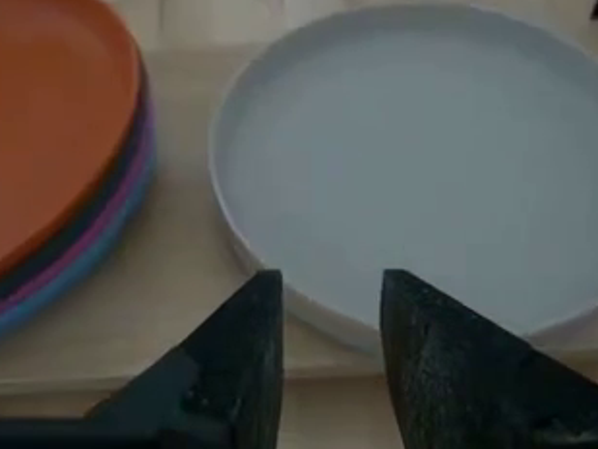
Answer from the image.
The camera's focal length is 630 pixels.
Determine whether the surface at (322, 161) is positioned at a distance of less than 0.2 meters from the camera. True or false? false
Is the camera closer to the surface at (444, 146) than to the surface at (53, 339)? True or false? false
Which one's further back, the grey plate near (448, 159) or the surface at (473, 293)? The grey plate near (448, 159), by depth.
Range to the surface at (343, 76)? Around 0.324 meters.
